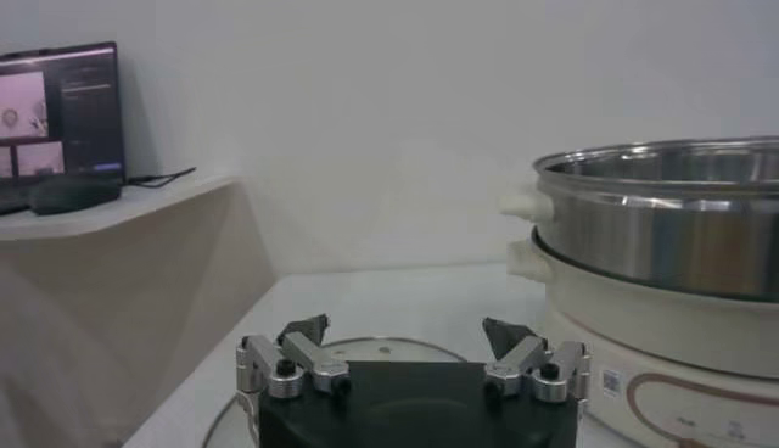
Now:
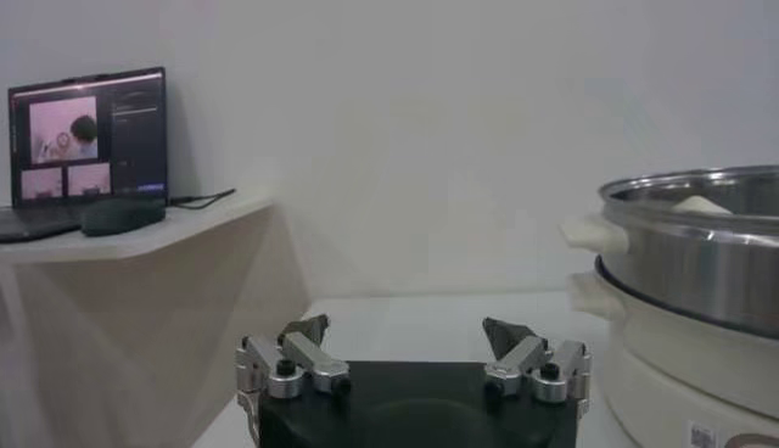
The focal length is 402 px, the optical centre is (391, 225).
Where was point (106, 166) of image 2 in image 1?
[58, 145]
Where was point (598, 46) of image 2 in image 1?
[548, 25]
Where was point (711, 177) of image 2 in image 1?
[634, 151]
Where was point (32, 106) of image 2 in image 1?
out of view
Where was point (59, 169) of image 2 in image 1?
[7, 149]
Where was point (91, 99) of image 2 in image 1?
[38, 74]
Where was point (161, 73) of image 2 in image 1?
[112, 48]
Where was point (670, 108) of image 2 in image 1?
[615, 86]
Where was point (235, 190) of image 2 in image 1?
[196, 168]
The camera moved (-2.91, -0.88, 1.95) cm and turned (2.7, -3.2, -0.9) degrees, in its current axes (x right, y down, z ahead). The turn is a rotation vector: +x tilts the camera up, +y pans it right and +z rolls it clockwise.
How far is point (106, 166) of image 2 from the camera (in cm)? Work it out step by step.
Match in image 1: (58, 145)
Lens distortion: small
Without the rotation = (58, 145) rotated by (-2.7, 3.2, 0.9) degrees = (98, 163)
Parallax in x = 98 − 106 = -8 px, too small to triangulate
Depth by eye ≈ 73.5 cm
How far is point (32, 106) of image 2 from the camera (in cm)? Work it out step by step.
Match in image 1: out of view, so can't triangulate
Depth by eye ≈ 76.1 cm
